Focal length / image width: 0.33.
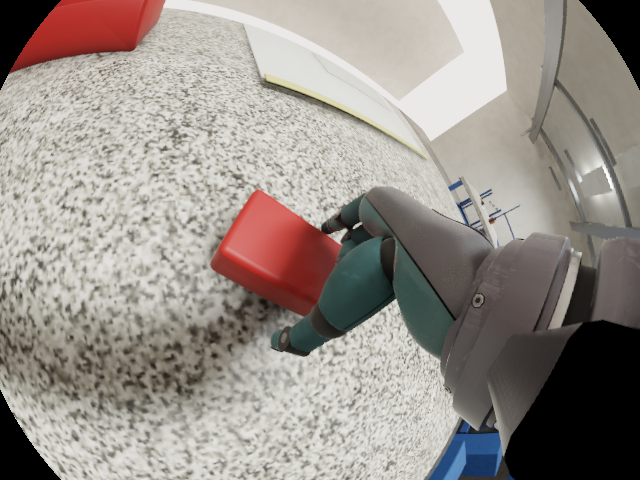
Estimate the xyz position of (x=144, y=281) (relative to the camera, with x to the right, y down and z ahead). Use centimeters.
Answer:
(-14.0, 3.3, 12.7)

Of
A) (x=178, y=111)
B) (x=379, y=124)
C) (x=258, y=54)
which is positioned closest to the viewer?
(x=178, y=111)

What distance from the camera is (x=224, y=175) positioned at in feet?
0.694

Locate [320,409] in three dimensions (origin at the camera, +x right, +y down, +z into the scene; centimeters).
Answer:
(0.1, 17.3, 17.0)

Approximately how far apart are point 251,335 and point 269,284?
0.185ft

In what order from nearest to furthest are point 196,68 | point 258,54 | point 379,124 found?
1. point 196,68
2. point 258,54
3. point 379,124

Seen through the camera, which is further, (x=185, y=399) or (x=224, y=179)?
(x=224, y=179)

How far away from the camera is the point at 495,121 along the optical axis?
4.937m

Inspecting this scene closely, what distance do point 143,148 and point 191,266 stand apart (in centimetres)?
14.3

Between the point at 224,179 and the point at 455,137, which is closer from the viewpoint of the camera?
the point at 224,179

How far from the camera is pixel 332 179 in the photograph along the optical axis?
33.1 centimetres

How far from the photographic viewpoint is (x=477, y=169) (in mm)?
5895

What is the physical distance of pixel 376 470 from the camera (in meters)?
0.159

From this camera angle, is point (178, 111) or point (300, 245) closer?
point (300, 245)

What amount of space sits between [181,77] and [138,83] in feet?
0.242

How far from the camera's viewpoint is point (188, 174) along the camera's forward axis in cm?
18.4

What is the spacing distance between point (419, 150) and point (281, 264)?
907 millimetres

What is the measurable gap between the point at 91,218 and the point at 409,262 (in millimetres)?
232

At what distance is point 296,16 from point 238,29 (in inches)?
244.08

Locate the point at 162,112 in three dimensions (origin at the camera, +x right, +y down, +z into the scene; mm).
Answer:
(-198, -160, 181)

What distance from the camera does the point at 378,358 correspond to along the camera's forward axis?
9.58 inches

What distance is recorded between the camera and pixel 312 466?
0.427 feet

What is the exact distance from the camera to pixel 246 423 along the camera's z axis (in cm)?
12.6
